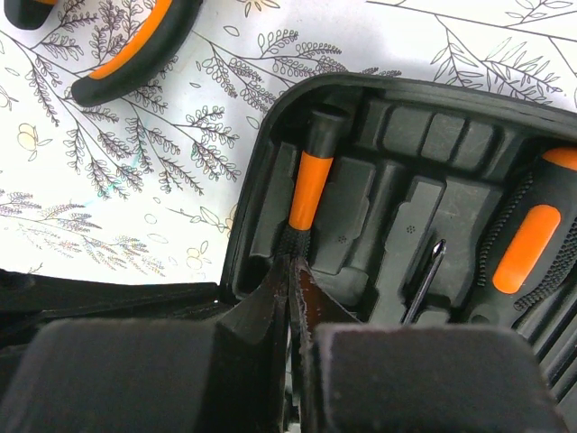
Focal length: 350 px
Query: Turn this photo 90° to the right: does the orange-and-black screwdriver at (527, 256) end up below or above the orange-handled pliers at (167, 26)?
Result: below
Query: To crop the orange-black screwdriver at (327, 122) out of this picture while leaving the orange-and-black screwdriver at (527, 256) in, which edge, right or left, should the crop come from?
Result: left
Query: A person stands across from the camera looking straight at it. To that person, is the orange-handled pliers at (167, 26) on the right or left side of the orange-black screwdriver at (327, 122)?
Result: right
